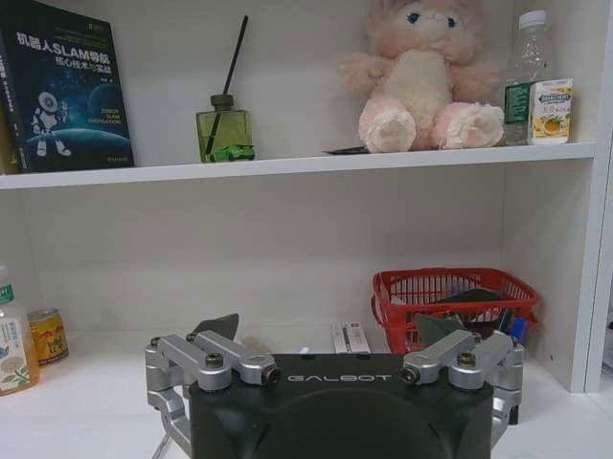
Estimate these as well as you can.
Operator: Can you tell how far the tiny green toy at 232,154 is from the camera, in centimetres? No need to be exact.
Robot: Around 50 cm.
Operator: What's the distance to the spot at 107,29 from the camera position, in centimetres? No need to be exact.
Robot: I'd say 63 cm.
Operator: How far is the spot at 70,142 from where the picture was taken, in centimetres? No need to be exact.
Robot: 57 cm, roughly.
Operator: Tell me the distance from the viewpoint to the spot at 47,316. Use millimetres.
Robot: Maybe 639 mm.
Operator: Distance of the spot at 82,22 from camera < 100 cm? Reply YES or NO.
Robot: YES
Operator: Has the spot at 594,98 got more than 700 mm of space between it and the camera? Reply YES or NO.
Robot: NO
